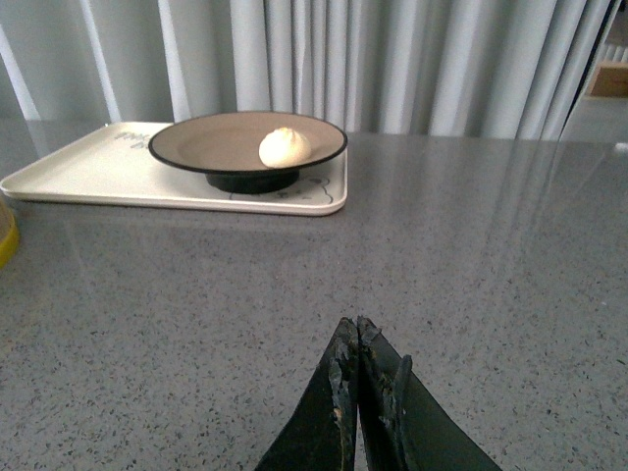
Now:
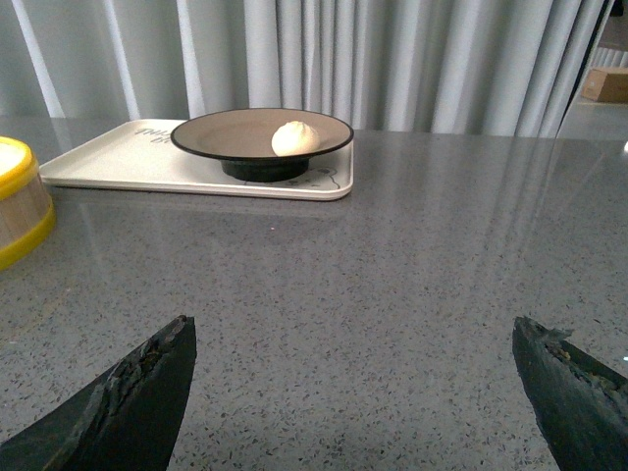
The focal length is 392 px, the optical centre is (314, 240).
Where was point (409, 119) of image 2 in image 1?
[406, 119]
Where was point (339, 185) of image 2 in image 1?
[331, 198]
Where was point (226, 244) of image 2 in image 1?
[207, 270]
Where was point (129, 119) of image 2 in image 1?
[109, 120]
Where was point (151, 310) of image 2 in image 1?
[118, 356]
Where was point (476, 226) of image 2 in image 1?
[481, 244]
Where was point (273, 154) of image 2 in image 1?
[261, 165]
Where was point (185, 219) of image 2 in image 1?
[163, 239]
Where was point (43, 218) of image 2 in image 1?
[3, 241]
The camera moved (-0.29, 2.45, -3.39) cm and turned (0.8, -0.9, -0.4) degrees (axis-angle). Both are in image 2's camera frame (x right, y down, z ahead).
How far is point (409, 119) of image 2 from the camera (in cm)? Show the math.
In image 1: (406, 119)
Lens distortion: small
Corrected for the turn = (406, 119) rotated by (-0.8, 0.9, 0.4) degrees = (413, 125)
Shift in y = 125 − 119 = 6 px, too small to triangulate
Estimated depth ≈ 69.9 cm
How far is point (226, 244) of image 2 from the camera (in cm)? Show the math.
In image 1: (207, 270)
Lens distortion: small
Corrected for the turn = (207, 270) rotated by (-0.8, 0.9, 0.4) degrees = (213, 275)
Shift in y = 275 − 244 = 31 px
Pixels from centre = 275 − 240 = 35 px
Depth = (focal length × move down − pixels from centre × move ahead) ÷ shift = (392 × 2.45 − 35 × (-3.39)) ÷ 31 = (960.4 − (-118.65)) ÷ 31 = 1079.05 ÷ 31 = 34.8 cm
